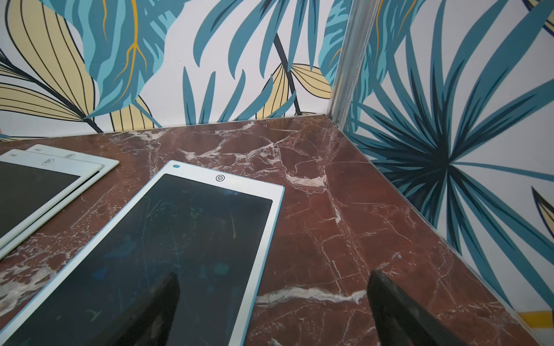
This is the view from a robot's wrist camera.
how much to nudge the hand left or right for the tablet at x=160, y=268
(in centimetres)
Answer: left by 11.5
depth of the tablet at x=160, y=268
(in centimetres) Digits only.
Answer: 19.7
